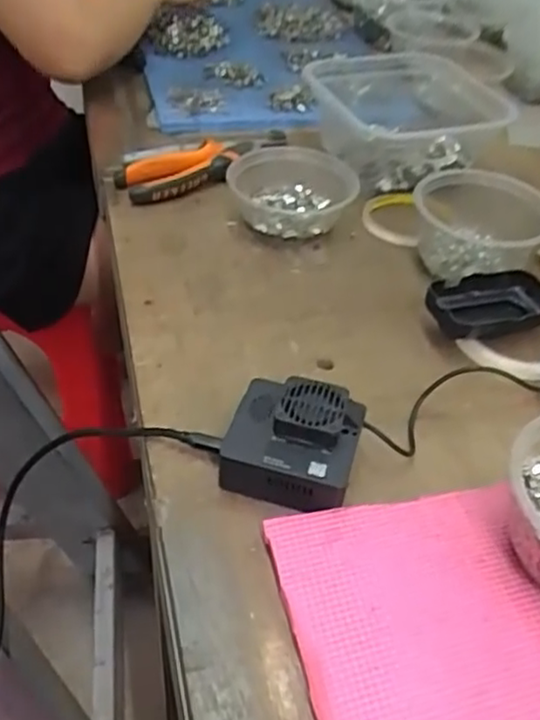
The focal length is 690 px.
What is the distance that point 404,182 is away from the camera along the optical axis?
680 millimetres

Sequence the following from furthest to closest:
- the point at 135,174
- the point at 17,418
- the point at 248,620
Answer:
the point at 17,418 > the point at 135,174 > the point at 248,620

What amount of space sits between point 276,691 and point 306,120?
0.617 m

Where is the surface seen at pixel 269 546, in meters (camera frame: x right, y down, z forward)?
(-0.001, 0.105, 0.384)

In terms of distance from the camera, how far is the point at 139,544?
3.573 feet

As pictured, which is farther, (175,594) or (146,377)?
(146,377)

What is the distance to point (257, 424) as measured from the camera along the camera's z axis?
0.420m

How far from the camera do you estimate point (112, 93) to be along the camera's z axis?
78.4 centimetres

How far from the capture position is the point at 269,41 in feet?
3.099

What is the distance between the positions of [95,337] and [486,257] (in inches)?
33.91

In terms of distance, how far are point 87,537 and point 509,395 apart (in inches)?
27.83

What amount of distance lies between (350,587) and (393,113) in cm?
60.3

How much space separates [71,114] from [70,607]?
0.757 meters

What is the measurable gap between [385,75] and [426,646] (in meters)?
0.619

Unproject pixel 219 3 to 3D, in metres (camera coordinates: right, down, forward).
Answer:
(-0.069, -0.480, 0.973)

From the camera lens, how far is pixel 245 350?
20.26 inches

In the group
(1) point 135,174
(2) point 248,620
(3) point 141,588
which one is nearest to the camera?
(2) point 248,620

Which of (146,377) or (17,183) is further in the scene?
(17,183)

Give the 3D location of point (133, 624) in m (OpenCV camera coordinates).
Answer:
(-0.216, 0.420, 1.072)

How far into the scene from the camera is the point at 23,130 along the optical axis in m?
0.800

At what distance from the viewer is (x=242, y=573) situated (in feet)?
1.247

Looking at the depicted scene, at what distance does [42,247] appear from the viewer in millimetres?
834

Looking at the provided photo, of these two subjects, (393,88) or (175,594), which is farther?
(393,88)
